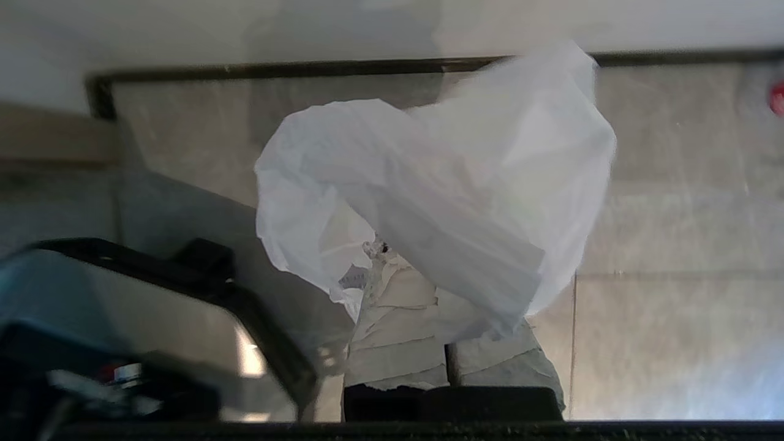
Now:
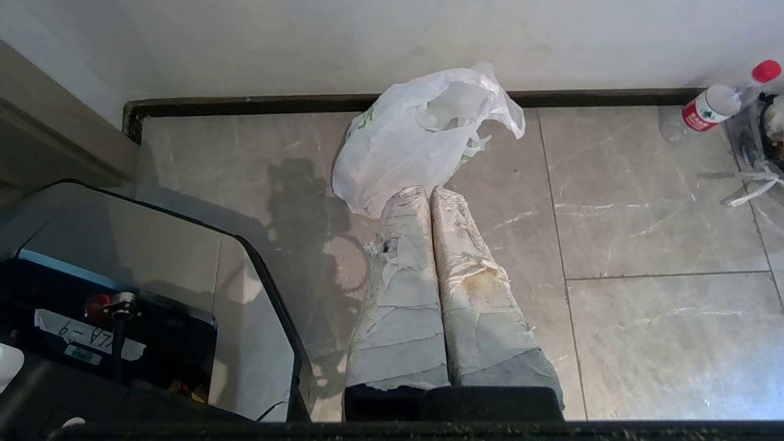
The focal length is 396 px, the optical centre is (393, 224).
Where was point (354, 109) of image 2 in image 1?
[357, 73]
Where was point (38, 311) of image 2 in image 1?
[54, 372]
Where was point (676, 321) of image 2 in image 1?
[682, 321]
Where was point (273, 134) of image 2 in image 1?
[262, 105]
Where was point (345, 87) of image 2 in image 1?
[342, 54]
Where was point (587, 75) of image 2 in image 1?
[654, 39]
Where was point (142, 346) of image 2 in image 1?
[156, 403]
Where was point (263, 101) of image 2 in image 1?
[244, 68]
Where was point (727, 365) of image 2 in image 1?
[721, 361]
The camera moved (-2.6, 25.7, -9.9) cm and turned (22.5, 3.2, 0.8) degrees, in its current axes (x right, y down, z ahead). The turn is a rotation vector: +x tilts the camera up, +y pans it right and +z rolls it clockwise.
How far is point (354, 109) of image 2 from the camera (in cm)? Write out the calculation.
In image 1: (357, 73)
Lens distortion: small
Without the rotation = (357, 73) rotated by (-22.5, -3.2, -0.8) degrees = (336, 235)
Shift in y = 235 - 109 = 126 px
Pixels from centre = 235 - 224 = 11 px
Depth = (focal length × move down - pixels from centre × move ahead) / shift = (396 × 25.7 - 11 × (-9.9)) / 126 = (10177.2 - (-108.9)) / 126 = 10286.1 / 126 = 81.6 cm
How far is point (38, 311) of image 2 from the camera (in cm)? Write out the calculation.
In image 1: (54, 372)
Lens distortion: small
Without the rotation = (54, 372) rotated by (-22.5, -3.2, -0.8) degrees = (-93, 620)
Shift in y = 620 - 311 = 309 px
Pixels from centre = 620 - 224 = 396 px
Depth = (focal length × move down - pixels from centre × move ahead) / shift = (396 × 25.7 - 396 × (-9.9)) / 309 = (10177.2 - (-3920.4)) / 309 = 14097.6 / 309 = 45.6 cm
